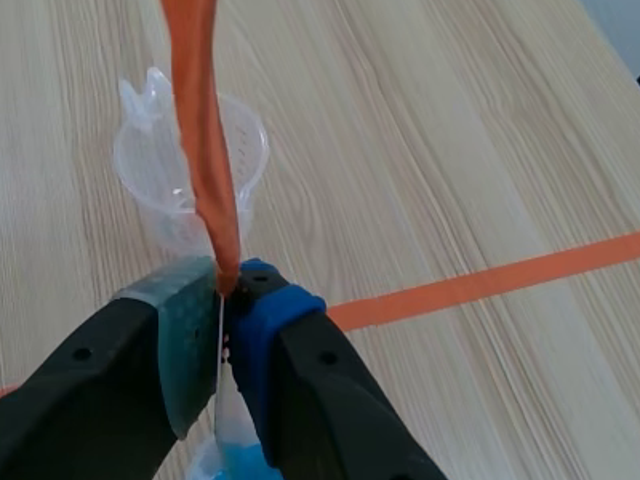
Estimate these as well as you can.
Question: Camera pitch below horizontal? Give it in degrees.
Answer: 60

